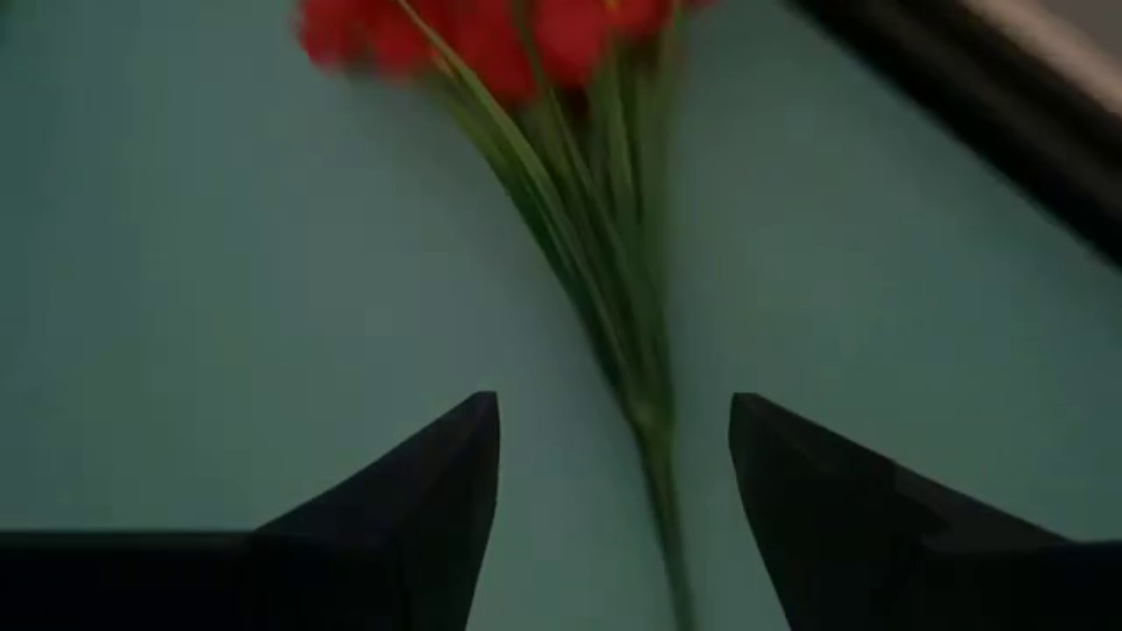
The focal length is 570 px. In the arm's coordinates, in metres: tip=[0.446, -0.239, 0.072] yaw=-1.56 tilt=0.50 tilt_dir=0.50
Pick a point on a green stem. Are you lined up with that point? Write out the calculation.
Green stem: pixel (653, 460)
Where the gripper would land: (654, 398)
Offset right in the image ~ -0.001 m
Offset up in the image ~ -0.018 m
Image right, in the arm's axes = (cos(yaw), sin(yaw)) = (cos(-1.56), sin(-1.56)) = (0.011, -1.000)
Image up, in the arm's axes = (-sin(yaw), cos(yaw)) = (1.000, 0.011)
Move = offset right * image right + offset up * image up = -0.001 * (0.011, -1.000) + (-0.018) * (1.000, 0.011) = (-0.018, 0.001) m
Target = tip + move = (0.446, -0.239) + (-0.018, 0.001) = (0.428, -0.238) m
Distance to move = sqrt((-0.018)**2 + 0.001**2) = 0.018 m
Lined up (within 0.02 m)? 0.018 < 0.02, so yes
